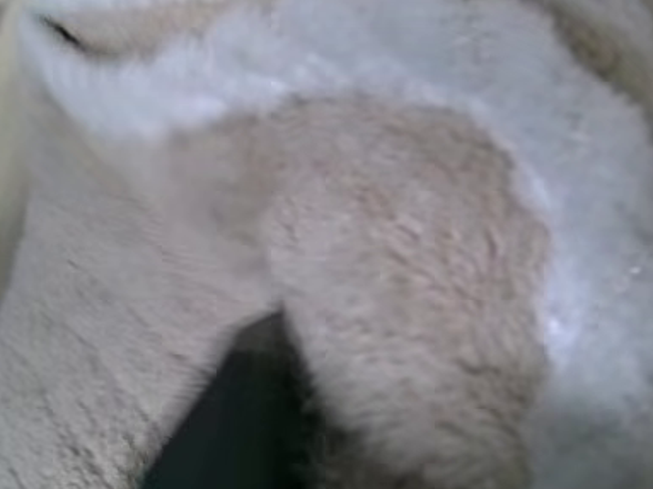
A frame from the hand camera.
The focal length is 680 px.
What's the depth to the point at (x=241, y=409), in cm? Its depth is about 6.3 cm.
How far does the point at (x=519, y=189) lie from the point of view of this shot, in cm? The depth is 6.4 cm.
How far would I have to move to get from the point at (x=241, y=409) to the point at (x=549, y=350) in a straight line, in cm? I'd say 2.9 cm.
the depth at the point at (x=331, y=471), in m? I'd say 0.066 m.
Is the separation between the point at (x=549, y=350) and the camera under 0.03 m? Nope
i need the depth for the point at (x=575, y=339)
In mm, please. I'd estimate 60 mm.
